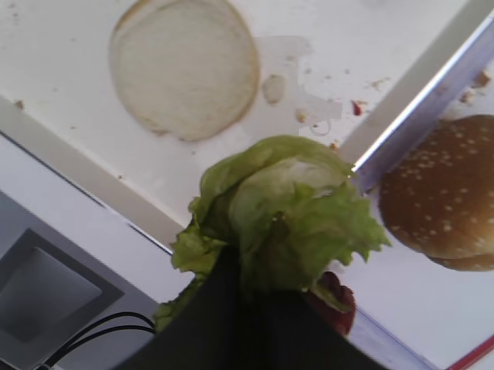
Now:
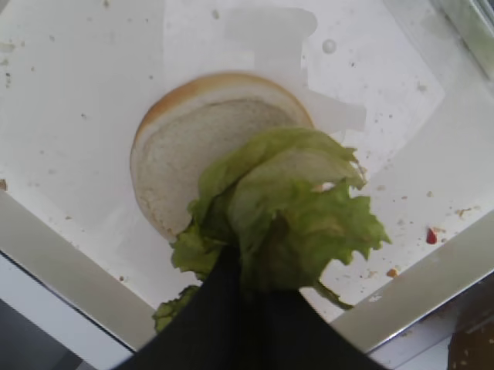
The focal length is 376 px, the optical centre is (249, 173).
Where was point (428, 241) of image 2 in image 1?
[355, 114]
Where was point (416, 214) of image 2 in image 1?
[341, 91]
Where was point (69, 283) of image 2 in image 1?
[76, 175]
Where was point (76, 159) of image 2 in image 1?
[74, 76]
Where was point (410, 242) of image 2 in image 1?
[340, 116]
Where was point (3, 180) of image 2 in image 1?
[20, 101]
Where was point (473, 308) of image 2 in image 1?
[392, 156]
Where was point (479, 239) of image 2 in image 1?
[394, 104]
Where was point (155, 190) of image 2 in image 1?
[133, 86]
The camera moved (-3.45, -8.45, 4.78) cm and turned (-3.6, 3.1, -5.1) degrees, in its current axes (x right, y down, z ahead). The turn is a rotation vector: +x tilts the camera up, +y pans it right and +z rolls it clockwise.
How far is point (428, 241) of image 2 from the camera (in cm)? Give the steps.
Match in image 1: (355, 114)
Lens distortion: small
Without the rotation = (355, 114) rotated by (3.6, -3.1, 5.1) degrees = (340, 99)
Shift in y = 99 - 241 = -142 px
Pixels from centre = 99 - 173 = -74 px
Depth = (focal length · move down - pixels from centre · move ahead) / shift = (376 · (-8.45) - (-74) · 4.78) / (-142) = (-3177.2 - (-353.72)) / (-142) = -2823.48 / (-142) = 19.9 cm
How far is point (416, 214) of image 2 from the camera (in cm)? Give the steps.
Match in image 1: (341, 91)
Lens distortion: small
Without the rotation = (341, 91) rotated by (3.6, -3.1, 5.1) degrees = (329, 75)
Shift in y = 75 - 214 = -139 px
Pixels from centre = 75 - 173 = -98 px
Depth = (focal length · move down - pixels from centre · move ahead) / shift = (376 · (-8.45) - (-98) · 4.78) / (-139) = (-3177.2 - (-468.44)) / (-139) = -2708.76 / (-139) = 19.5 cm
